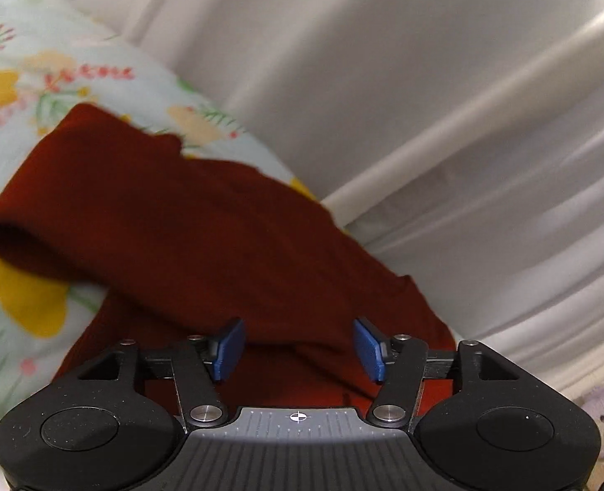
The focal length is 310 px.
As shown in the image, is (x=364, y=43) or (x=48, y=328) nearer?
(x=48, y=328)

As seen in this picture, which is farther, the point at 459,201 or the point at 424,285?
the point at 424,285

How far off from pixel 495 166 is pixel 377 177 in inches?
6.85

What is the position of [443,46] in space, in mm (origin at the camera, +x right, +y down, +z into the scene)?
(162, -227, 269)

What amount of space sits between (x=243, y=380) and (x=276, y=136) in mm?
300

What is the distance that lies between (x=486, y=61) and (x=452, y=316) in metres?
0.457

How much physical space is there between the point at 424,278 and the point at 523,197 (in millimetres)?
220

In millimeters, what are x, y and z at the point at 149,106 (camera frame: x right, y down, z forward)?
(-151, -140, 258)

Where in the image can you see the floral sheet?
(14, 98)

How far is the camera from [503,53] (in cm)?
24.9

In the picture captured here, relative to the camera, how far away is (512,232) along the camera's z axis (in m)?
0.406

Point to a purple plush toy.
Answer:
(603, 422)

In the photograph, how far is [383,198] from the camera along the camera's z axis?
39.3 centimetres

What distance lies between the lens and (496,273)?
1.509ft

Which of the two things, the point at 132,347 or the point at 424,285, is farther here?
the point at 424,285

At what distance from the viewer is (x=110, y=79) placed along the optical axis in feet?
0.770

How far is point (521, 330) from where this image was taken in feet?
1.718

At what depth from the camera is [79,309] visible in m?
0.135

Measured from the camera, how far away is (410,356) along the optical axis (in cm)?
8.8
